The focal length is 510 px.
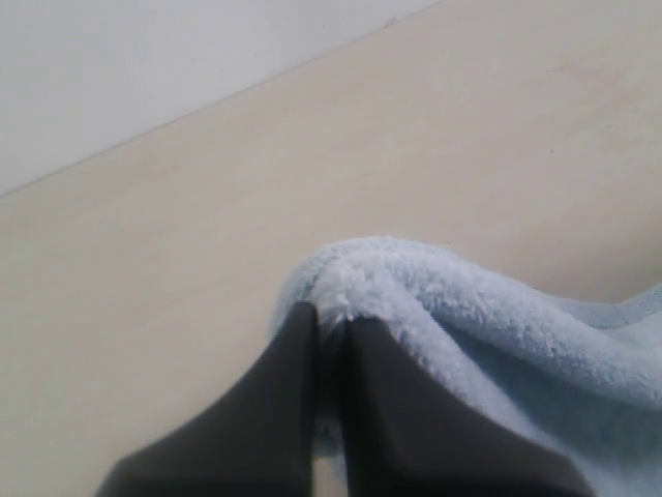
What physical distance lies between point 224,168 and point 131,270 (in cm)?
17.7

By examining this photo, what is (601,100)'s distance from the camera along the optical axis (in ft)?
2.033

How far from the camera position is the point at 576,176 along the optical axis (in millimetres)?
563

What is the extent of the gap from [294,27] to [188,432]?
73.3 cm

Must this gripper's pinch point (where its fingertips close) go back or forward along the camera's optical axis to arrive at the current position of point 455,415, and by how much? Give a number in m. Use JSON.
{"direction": "back", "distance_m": 0.050}

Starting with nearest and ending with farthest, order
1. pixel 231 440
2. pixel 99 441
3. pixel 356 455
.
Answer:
1. pixel 231 440
2. pixel 356 455
3. pixel 99 441

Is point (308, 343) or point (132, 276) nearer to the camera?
point (308, 343)

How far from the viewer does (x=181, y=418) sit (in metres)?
0.489

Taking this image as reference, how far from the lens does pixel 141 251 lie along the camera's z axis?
2.047 feet

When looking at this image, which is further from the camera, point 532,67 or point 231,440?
point 532,67

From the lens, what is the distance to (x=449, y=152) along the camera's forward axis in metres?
0.618

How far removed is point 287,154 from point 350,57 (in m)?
0.205

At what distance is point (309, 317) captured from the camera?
10.4cm

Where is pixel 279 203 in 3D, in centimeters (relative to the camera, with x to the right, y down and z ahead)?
(-6.0, -2.7, 62.4)

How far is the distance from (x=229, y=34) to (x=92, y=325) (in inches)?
16.19

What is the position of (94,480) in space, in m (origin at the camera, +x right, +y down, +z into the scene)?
(-0.214, 0.233, 0.470)

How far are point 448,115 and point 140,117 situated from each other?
430mm

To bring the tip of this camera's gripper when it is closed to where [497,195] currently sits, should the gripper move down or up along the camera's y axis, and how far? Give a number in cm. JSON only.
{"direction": "up", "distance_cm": 6.5}

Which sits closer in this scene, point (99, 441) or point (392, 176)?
point (99, 441)

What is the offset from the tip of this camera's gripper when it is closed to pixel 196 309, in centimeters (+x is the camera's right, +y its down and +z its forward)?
(-14.7, 6.0, 43.9)

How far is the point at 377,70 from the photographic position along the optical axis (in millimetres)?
738

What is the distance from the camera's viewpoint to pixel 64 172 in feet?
2.423

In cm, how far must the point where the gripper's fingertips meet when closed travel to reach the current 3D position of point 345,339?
2.2

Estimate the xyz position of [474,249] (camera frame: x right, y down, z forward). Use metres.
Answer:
(0.152, 0.025, 0.534)

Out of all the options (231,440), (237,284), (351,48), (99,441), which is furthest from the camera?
(351,48)

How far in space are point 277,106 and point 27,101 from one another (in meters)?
0.319

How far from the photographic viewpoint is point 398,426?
66mm
